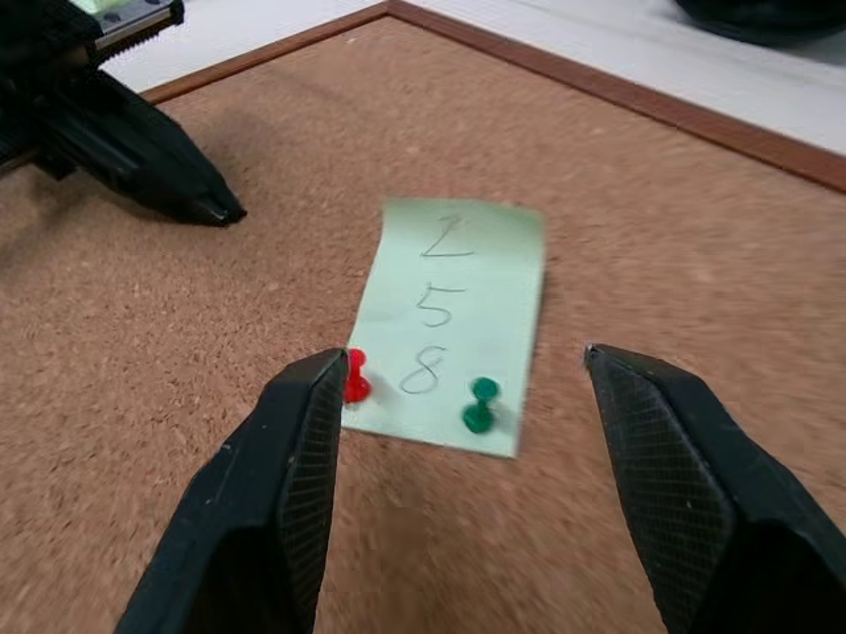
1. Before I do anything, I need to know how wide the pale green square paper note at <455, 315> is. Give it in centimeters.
Around 5.2 centimeters.
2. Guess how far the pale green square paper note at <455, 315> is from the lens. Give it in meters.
Around 0.150 meters.
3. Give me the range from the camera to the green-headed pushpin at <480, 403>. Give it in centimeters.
Around 12.4 centimeters.
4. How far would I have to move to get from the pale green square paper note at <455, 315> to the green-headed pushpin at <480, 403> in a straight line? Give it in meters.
Around 0.034 meters.
